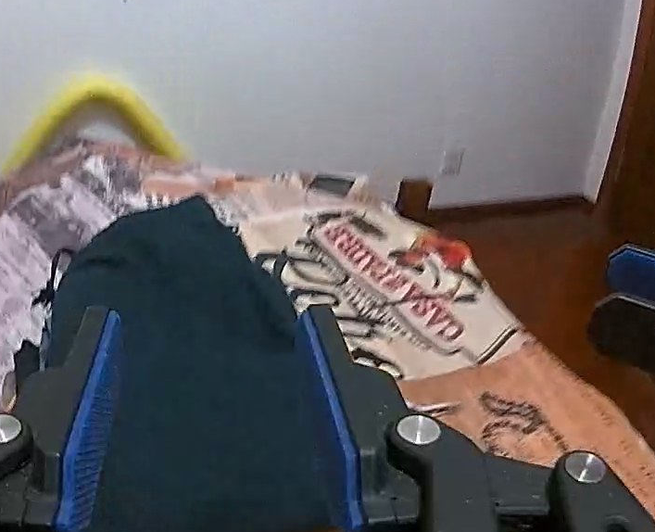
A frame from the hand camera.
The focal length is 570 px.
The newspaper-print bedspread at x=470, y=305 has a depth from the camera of 711 mm.
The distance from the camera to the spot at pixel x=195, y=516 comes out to 348 mm.
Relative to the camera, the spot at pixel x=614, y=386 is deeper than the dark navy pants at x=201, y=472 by 1123 mm.
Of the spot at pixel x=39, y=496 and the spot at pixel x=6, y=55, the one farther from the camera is the spot at pixel x=6, y=55.
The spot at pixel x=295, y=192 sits 870 mm from the camera.
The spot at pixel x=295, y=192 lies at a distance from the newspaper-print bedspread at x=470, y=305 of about 325 mm.
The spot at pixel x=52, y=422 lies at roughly 75 mm from the camera.
